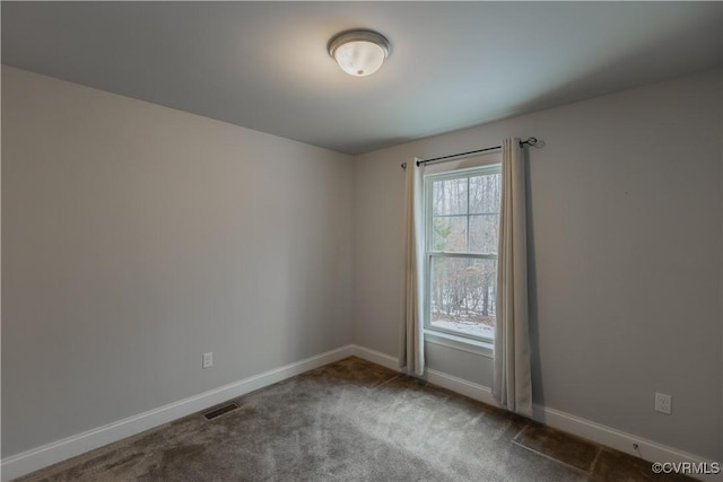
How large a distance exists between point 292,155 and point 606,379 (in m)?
3.18

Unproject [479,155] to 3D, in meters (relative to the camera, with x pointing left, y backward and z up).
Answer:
(-1.03, -2.89, 0.75)

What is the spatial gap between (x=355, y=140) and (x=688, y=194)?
256 centimetres

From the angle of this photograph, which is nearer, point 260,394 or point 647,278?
point 647,278

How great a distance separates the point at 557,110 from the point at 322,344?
3.08m

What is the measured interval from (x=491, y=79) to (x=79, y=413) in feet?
11.1

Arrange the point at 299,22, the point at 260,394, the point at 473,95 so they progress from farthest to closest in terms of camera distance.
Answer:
1. the point at 260,394
2. the point at 473,95
3. the point at 299,22

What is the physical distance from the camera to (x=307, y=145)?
11.5 ft

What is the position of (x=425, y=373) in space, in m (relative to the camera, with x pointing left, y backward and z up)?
(-0.62, -3.24, -1.29)

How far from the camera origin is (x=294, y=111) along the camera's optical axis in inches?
102

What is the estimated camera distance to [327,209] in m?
3.71

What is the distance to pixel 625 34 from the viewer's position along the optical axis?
1596mm

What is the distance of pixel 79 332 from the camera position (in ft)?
7.06

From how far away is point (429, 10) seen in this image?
57.1 inches

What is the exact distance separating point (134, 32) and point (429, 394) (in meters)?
3.23

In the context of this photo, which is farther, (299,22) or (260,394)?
(260,394)

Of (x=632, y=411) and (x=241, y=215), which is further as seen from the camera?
(x=241, y=215)

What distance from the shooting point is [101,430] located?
7.24ft

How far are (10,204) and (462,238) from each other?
3205 mm

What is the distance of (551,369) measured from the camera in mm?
2492

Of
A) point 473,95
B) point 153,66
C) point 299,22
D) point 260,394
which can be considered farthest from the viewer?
point 260,394

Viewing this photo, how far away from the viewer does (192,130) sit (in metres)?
2.65

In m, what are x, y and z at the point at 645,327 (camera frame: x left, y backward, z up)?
(-1.81, -2.12, -0.55)
